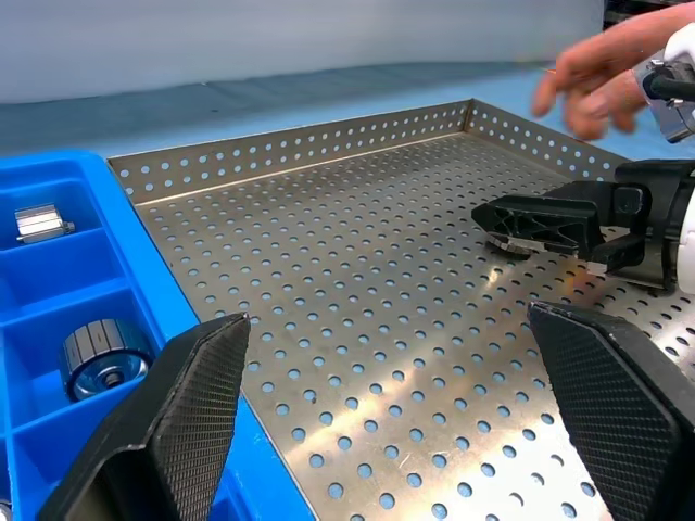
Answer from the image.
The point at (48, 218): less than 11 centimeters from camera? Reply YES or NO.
NO
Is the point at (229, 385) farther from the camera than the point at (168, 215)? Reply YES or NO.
NO
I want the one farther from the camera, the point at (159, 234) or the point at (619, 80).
The point at (159, 234) is the more distant one.
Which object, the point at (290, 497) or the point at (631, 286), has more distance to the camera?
The farther one is the point at (631, 286).
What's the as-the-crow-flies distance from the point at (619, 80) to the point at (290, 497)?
About 27.1 centimeters apart.
